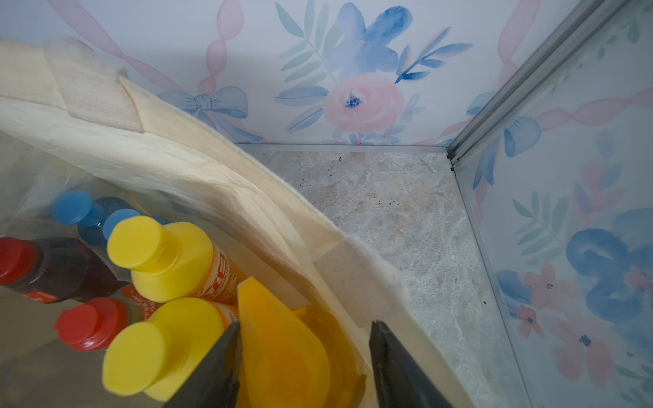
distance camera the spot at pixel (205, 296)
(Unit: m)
0.182
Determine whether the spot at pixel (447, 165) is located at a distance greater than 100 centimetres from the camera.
No.
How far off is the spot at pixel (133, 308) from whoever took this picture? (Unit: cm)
16.9
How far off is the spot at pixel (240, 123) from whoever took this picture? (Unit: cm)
43.0
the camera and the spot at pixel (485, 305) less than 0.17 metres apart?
No.
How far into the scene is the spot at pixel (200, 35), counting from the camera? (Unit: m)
0.301
